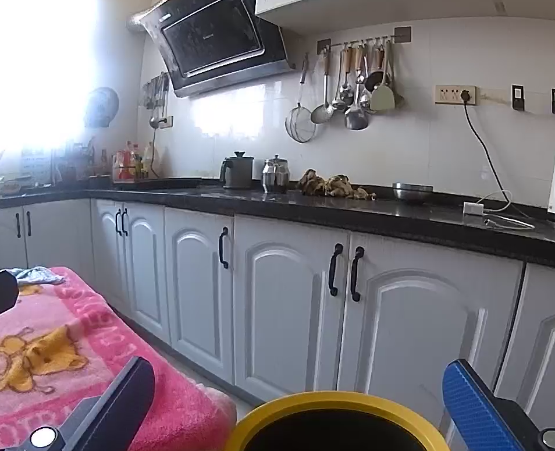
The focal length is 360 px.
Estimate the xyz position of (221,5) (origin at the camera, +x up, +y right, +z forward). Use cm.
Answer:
(104.3, -27.5, 143.9)

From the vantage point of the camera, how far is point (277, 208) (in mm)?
922

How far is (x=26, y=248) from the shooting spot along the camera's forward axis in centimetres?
155.1

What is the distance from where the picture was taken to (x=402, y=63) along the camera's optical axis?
1219 millimetres

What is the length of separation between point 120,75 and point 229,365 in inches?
89.92

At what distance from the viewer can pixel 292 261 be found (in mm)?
922

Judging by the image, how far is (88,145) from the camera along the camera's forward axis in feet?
7.31

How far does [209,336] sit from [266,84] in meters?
1.19

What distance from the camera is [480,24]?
99.3 cm

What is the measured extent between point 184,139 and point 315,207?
5.034ft

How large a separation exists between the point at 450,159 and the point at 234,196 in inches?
29.45

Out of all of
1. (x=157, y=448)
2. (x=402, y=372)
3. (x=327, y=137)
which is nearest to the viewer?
(x=157, y=448)

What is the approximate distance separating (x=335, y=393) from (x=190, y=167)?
1839 mm

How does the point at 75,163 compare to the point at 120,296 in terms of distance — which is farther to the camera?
the point at 75,163

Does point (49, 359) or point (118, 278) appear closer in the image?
point (49, 359)

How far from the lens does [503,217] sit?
2.734 ft

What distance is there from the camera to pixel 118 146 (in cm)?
240.3

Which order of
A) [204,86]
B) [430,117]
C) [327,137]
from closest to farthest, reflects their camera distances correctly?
[430,117] < [327,137] < [204,86]

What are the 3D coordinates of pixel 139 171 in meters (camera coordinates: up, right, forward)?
(0.369, -0.903, 2.211)

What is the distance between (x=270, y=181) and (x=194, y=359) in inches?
29.34

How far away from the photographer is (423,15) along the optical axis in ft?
3.63

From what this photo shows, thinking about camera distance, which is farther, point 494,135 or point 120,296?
point 120,296

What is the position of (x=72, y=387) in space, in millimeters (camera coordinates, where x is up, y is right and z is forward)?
(-194, -262, 359)
